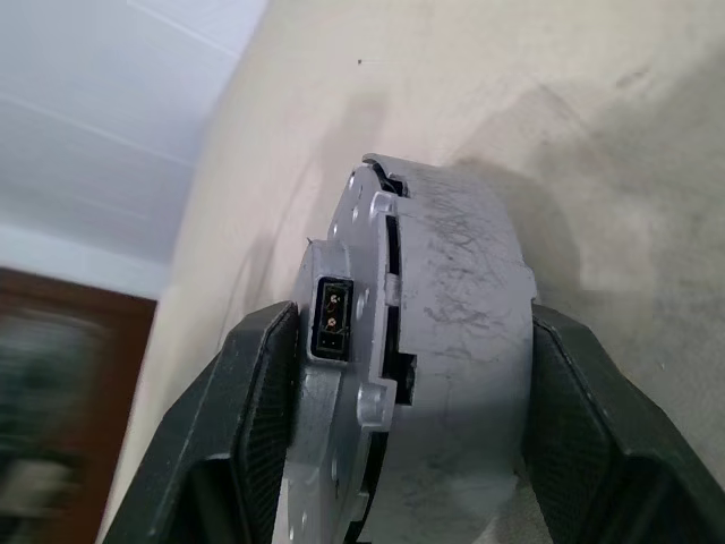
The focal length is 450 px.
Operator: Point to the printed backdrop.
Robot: I can't see the printed backdrop here.
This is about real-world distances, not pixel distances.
Operator: How far is it from the point at x=458, y=481 over to the point at x=350, y=512? Answer in a sentence.
Robot: A string stretched from the point at x=458, y=481 to the point at x=350, y=512 would measure 2.0 cm.
Operator: What is the distance between the camera and the point at x=589, y=489? Answer in a sentence.
Robot: The photo places the point at x=589, y=489 at a depth of 6.4 cm.
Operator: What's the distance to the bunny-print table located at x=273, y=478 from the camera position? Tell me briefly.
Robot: No bunny-print table in view, so I can't say.
